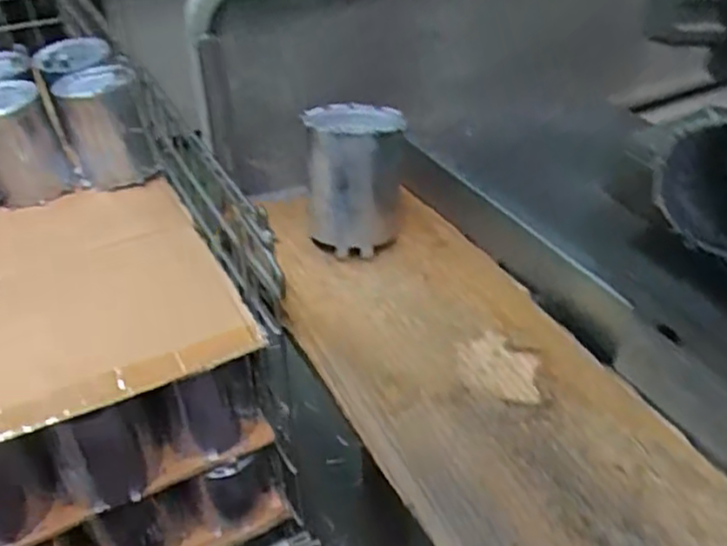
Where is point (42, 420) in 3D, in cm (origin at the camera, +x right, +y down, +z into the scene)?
(-24.4, 11.2, 51.4)

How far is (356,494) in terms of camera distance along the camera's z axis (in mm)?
1327

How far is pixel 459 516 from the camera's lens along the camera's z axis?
1.415ft

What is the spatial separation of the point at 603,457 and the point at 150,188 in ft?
1.855

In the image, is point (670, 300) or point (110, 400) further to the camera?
point (110, 400)

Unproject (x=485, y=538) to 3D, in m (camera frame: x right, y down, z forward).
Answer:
(0.076, 0.165, 0.420)

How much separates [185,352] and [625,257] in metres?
0.363

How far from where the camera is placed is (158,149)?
77.2cm

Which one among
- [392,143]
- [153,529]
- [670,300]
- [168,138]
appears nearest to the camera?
[670,300]

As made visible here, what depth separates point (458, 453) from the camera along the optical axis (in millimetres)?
474

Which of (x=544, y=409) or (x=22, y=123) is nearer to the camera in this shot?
(x=544, y=409)

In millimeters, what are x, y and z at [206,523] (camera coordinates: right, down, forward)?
(-169, 270, 728)

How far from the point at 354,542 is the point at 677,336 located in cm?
94.8

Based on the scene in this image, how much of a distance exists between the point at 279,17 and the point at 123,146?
262mm

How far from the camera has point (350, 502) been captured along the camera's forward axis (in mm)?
1312

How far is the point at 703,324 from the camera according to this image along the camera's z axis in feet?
1.502

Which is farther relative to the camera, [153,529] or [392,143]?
[153,529]

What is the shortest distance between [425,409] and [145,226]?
420 mm

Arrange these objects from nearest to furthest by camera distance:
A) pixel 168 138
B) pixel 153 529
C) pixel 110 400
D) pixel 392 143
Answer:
pixel 110 400 → pixel 392 143 → pixel 153 529 → pixel 168 138

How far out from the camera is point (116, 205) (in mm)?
770

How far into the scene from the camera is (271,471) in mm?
753

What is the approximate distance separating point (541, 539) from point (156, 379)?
0.314m

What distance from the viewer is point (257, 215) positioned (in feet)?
1.782
